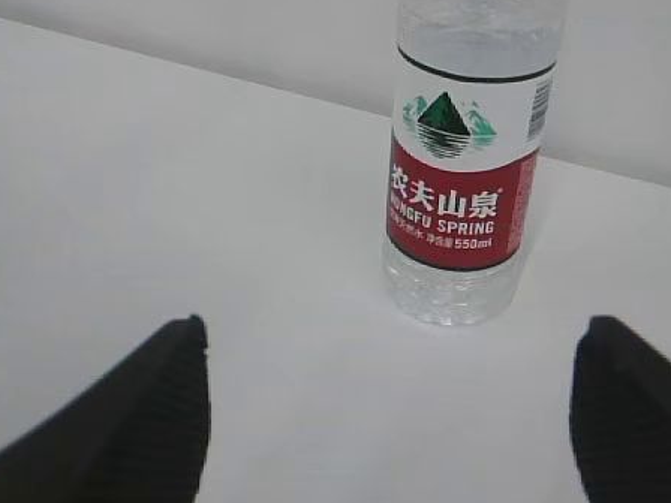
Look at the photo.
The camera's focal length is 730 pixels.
Question: Determine whether the spot at pixel (382, 21) is positioned at a distance of less than 40 inches from the camera.
Answer: yes

Question: Is the spot at pixel (447, 487) more distant from the camera than 20 inches?
Answer: no

Question: I need the depth offset of the spot at pixel (50, 250) relative to the spot at pixel (50, 449), please. In inches, please. No need to be exact. Spell it out.
Answer: twelve inches

Question: For this image, determine the depth of the spot at pixel (309, 418). In inches, please. No need to be exact. Spell it out.
Answer: twelve inches

Question: What is the true 3D distance from the spot at pixel (617, 304) to the spot at pixel (382, 21)? In inches, please. No need to be exact. Spell it out.
Answer: ten inches

